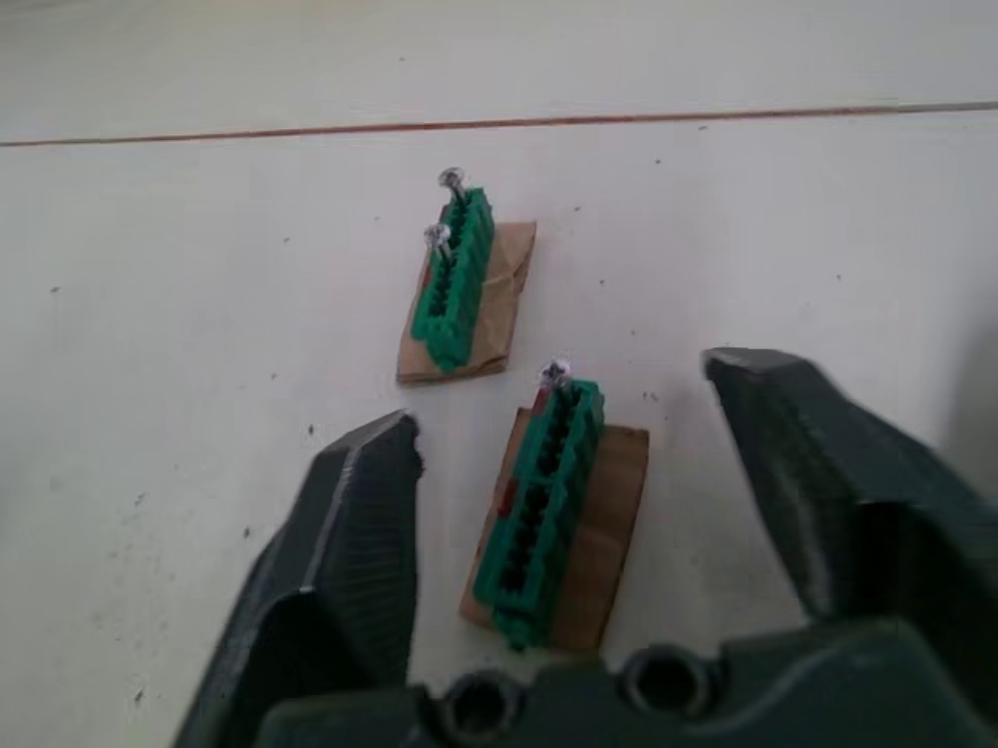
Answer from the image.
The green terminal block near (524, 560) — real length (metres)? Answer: 0.042
